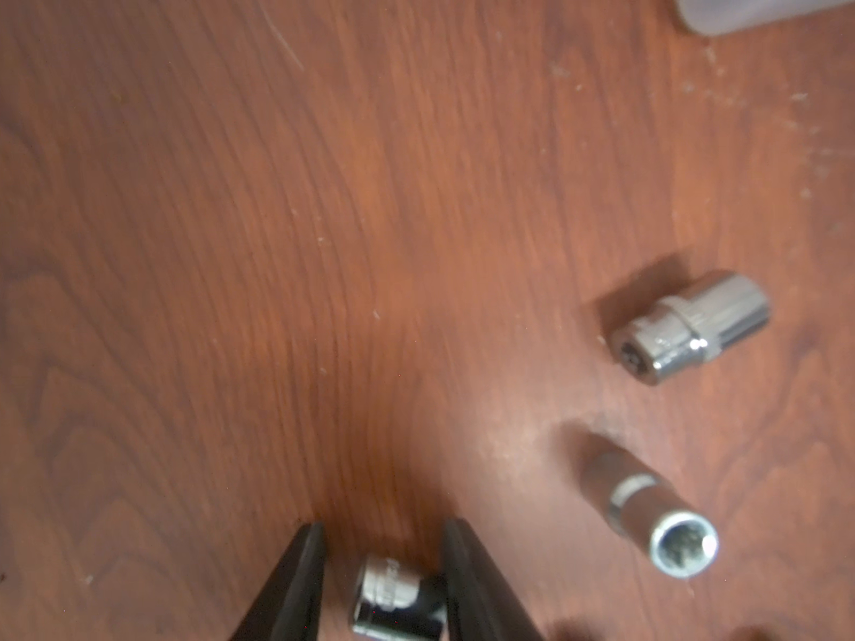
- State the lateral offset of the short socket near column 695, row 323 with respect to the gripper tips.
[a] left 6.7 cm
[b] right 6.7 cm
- b
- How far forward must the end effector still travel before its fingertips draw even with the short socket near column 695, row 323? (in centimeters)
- 0.8 cm.
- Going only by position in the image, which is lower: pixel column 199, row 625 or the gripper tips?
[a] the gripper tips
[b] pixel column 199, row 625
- b
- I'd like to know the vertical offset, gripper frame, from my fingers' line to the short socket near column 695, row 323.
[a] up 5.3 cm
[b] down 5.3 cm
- a
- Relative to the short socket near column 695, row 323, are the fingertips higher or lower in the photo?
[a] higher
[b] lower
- b
